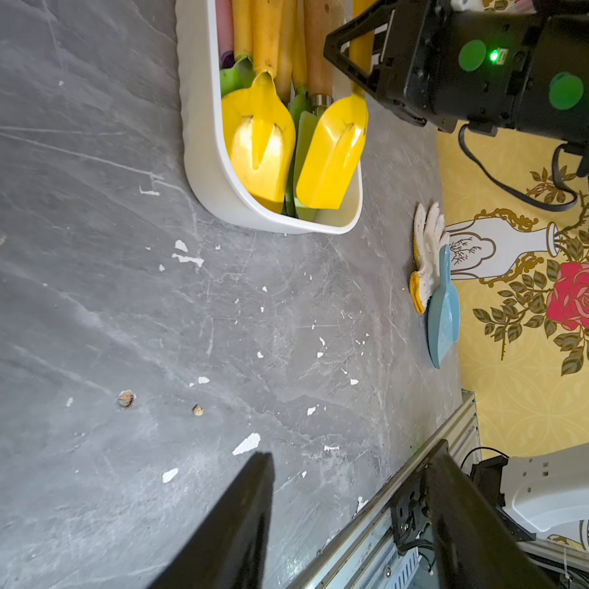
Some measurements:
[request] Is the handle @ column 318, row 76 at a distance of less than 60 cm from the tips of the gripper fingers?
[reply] Yes
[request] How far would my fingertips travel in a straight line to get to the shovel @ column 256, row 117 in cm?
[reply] 22.7 cm
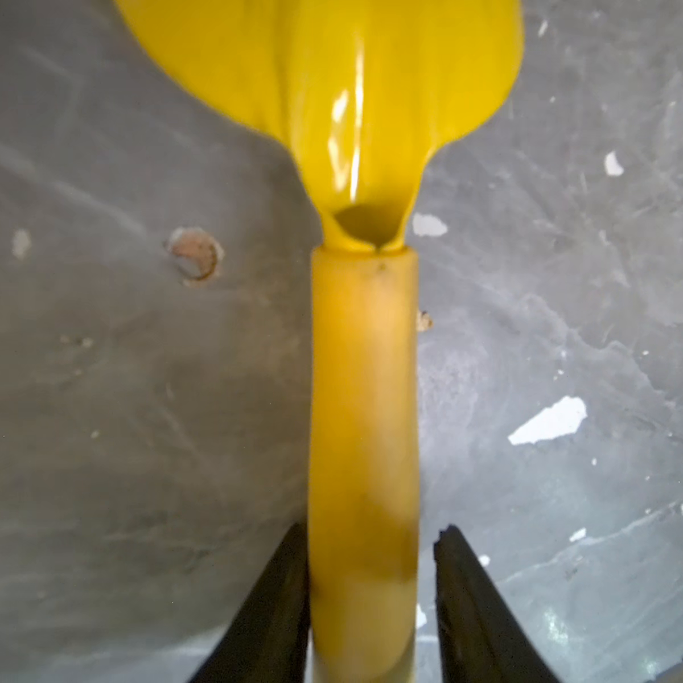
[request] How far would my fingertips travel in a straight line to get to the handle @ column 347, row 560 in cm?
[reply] 2.6 cm
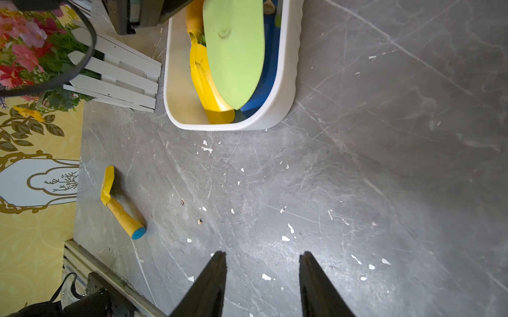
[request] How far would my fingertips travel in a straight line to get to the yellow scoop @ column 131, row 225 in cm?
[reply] 34.5 cm
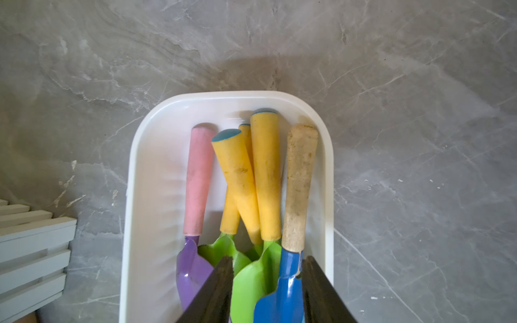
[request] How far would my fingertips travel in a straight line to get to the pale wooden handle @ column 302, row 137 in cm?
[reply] 8.1 cm
